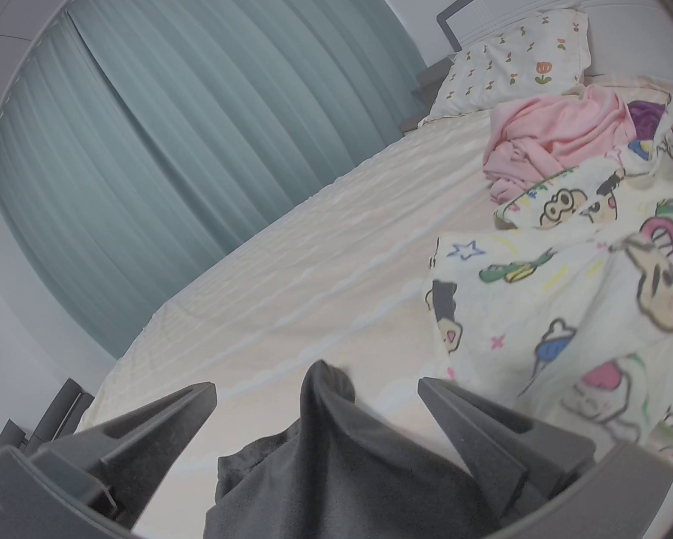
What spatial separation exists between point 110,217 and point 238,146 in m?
0.991

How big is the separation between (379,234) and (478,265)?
181mm

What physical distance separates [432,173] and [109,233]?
1.807m

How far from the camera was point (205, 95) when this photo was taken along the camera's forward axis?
2.811 ft

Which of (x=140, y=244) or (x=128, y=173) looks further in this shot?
(x=140, y=244)

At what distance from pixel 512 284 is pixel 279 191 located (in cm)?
121.8

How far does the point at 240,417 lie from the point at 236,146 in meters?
1.237

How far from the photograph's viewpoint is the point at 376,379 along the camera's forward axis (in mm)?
143

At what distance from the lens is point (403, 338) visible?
159 mm

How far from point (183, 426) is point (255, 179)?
124.6 centimetres

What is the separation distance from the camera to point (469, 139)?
424mm

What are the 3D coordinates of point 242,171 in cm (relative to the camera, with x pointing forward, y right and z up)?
(107.6, -49.8, 53.2)

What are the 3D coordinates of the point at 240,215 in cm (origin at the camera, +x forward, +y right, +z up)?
(117.4, -54.0, 31.0)

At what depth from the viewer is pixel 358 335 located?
18.5 cm

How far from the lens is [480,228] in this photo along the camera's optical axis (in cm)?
20.1

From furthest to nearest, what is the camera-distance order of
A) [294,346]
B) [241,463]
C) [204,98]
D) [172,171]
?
[172,171] → [204,98] → [294,346] → [241,463]

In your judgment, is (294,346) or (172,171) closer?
(294,346)

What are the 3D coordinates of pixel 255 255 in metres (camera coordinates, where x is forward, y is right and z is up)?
(0.619, -0.235, 0.041)

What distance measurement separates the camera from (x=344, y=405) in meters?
0.116

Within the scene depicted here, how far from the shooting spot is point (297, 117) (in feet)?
3.338

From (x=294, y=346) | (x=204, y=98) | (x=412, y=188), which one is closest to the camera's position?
(x=294, y=346)

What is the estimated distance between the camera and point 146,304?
1288 mm

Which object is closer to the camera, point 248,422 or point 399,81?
point 248,422
